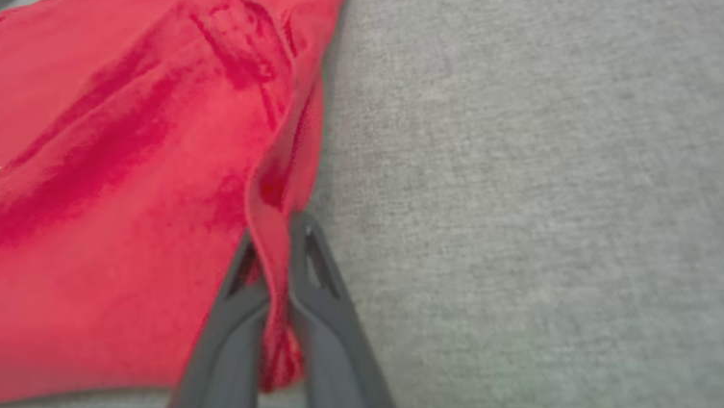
**how far is pixel (237, 129) from pixel (84, 134) in real life
Tell me briefly.**
Somewhere around 5.8 cm.

**Would you say pixel (486, 249) is behind pixel (84, 134), depth-wise, from the camera's view? Yes or no?**
No.

**which is deeper pixel (532, 308) or pixel (539, 117)
Answer in a sentence.**
Pixel (539, 117) is the more distant one.

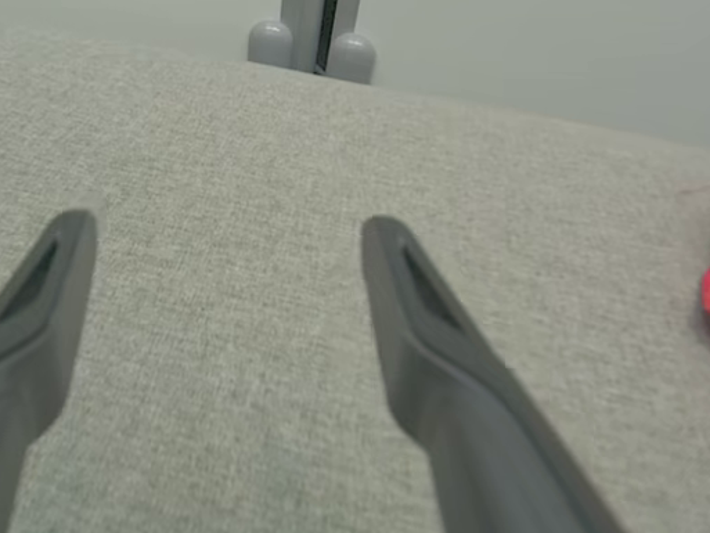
**how far is pixel (364, 518) from pixel (67, 173) in real life
Tell me briefly.**
Somewhere around 13.9 cm.

**Would you say pixel (526, 339) is behind pixel (86, 468), depth-wise, from the camera's view? Yes or no?**
Yes.

**which is deeper pixel (364, 518) or pixel (67, 173)
Answer in a sentence.**
Pixel (67, 173) is the more distant one.

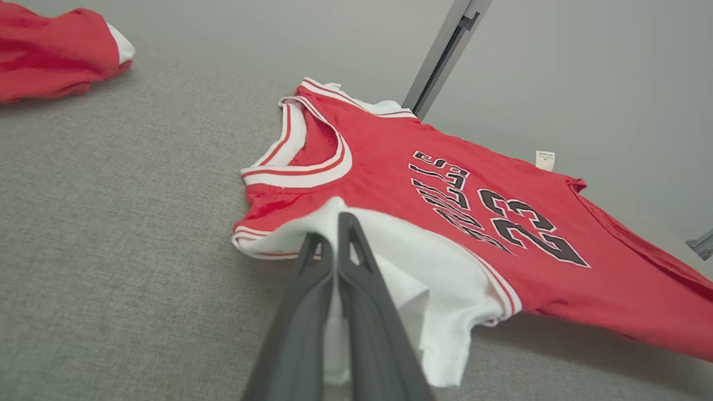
**how far is pixel (526, 44) from pixel (111, 297) in real life
Tell me briefly.**
Somewhere around 80.0 cm.

**Would you say pixel (135, 283) is behind pixel (40, 332), depth-wise, from the camera's view? Yes or no?**
Yes.

**which is deeper pixel (102, 232) or pixel (526, 44)
Answer in a sentence.**
Pixel (526, 44) is the more distant one.

